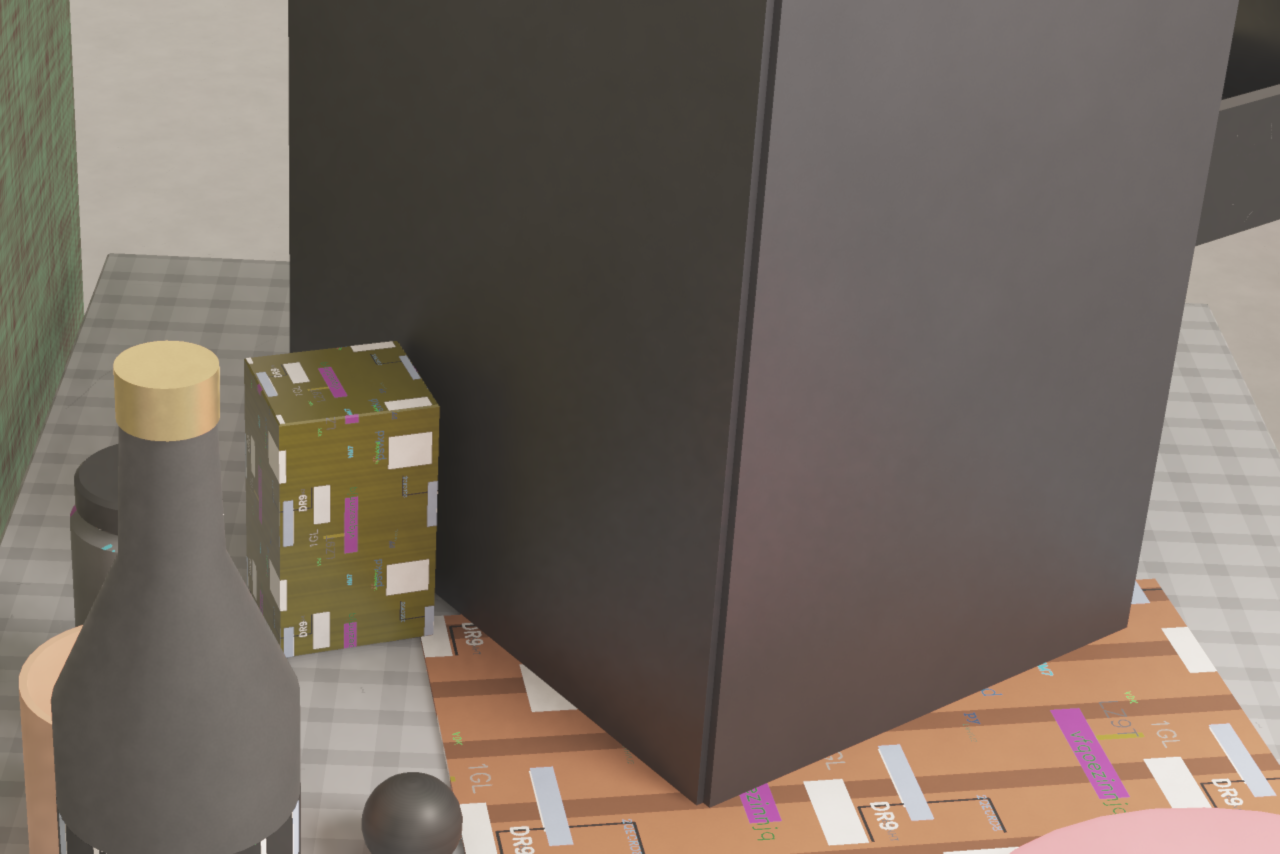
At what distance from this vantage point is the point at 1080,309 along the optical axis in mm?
1092

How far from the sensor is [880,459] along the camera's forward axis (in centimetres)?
105.1

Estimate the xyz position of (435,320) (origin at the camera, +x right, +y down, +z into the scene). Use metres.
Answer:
(-0.090, -0.047, 1.145)

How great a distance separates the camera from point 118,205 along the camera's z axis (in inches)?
124.55

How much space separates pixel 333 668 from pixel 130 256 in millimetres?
439

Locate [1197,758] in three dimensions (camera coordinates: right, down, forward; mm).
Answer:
(241, 143, 1129)

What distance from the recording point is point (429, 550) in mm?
1154

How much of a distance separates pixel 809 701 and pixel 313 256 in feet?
1.057

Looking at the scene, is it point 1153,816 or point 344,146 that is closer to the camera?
point 1153,816

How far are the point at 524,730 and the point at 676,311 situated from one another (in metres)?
0.219

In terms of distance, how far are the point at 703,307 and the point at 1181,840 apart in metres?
0.293

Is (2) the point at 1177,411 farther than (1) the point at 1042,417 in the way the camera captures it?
Yes

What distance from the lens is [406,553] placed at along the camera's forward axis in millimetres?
1150

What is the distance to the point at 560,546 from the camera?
3.644 feet

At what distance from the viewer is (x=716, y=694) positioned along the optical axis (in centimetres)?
105.2

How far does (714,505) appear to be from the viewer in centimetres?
101.3

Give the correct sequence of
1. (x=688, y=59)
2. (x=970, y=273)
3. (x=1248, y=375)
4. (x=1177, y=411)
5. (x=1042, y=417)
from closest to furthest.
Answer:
(x=688, y=59)
(x=970, y=273)
(x=1042, y=417)
(x=1177, y=411)
(x=1248, y=375)
